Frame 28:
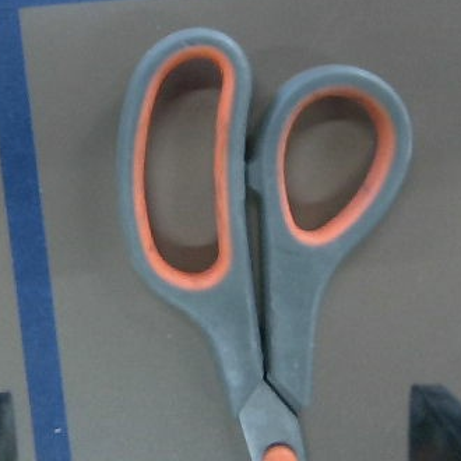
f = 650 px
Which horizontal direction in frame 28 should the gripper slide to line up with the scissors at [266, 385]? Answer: right
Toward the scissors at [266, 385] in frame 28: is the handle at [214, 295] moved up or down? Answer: down
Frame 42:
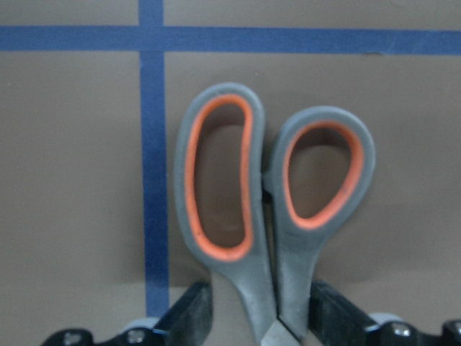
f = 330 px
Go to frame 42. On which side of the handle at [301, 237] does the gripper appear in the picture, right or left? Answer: left
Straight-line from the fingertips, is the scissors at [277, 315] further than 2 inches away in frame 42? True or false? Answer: false
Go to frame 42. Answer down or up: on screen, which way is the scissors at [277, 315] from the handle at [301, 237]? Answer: down
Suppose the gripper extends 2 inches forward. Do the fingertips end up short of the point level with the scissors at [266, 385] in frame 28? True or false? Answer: false
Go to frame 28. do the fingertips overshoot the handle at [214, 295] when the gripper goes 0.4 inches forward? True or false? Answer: false
